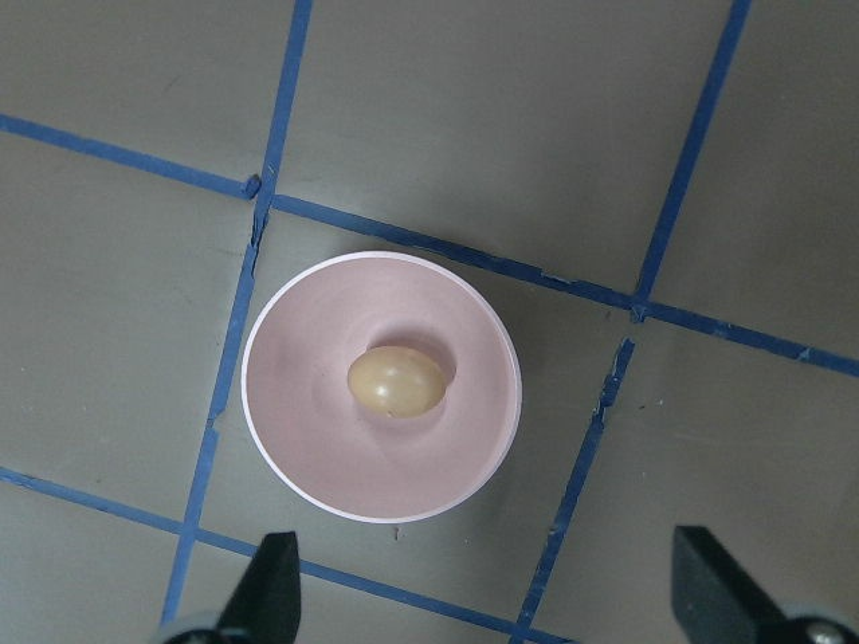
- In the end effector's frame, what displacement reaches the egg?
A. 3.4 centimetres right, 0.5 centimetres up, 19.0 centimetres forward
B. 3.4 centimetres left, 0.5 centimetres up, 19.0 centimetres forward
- B. 3.4 centimetres left, 0.5 centimetres up, 19.0 centimetres forward
